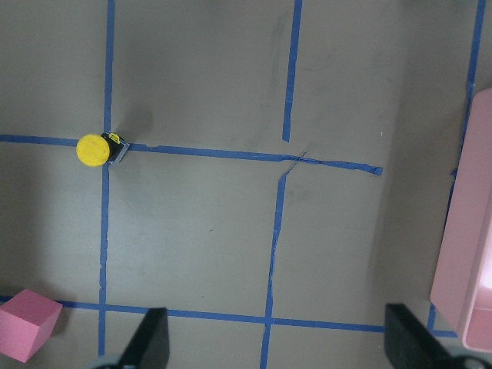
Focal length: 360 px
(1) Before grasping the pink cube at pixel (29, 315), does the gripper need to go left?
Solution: Yes
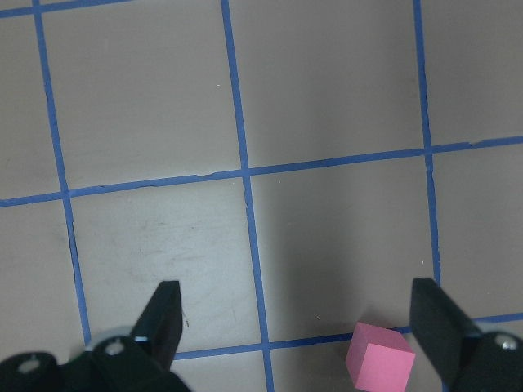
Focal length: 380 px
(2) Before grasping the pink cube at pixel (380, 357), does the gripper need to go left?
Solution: No
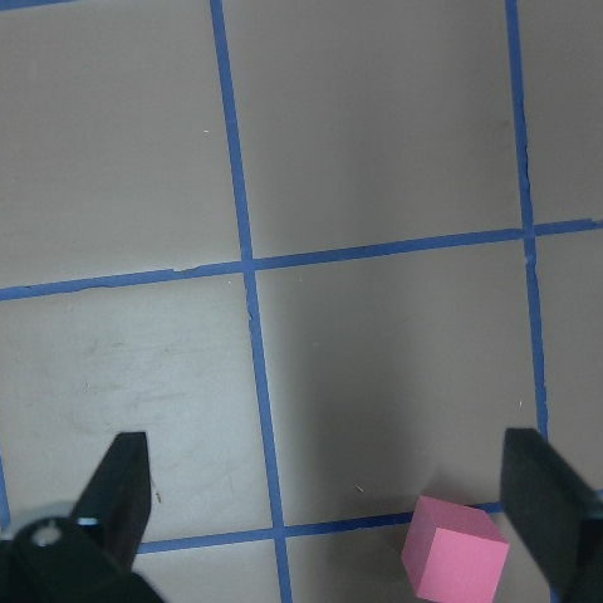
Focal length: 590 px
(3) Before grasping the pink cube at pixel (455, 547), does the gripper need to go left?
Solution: No
